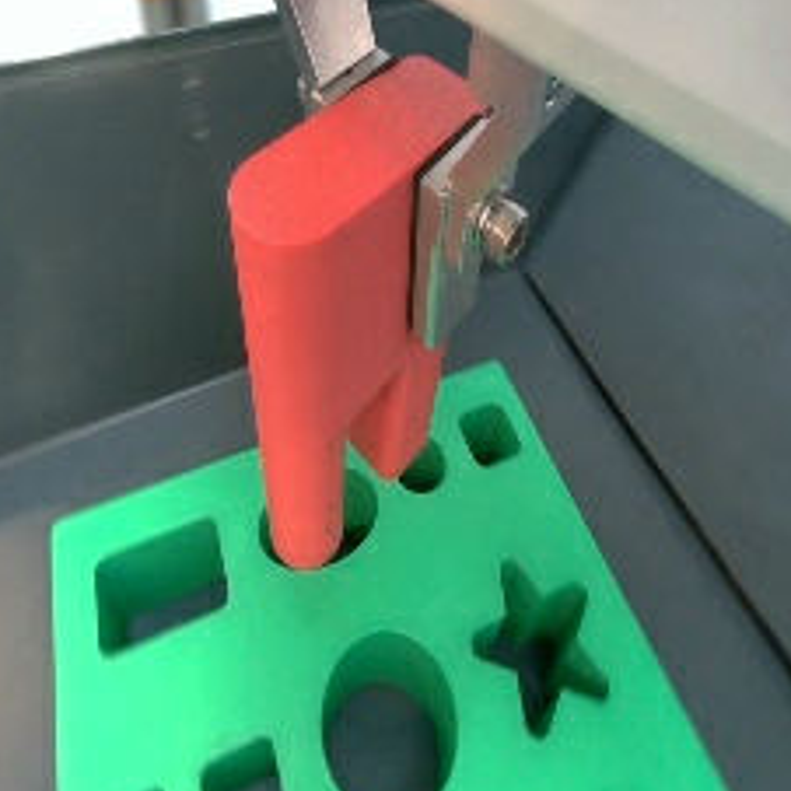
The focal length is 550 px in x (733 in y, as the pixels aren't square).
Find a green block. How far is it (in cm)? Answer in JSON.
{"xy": [474, 568], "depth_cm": 24.3}
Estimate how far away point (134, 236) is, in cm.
29.3
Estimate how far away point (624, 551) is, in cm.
30.7
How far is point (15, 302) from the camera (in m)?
0.281
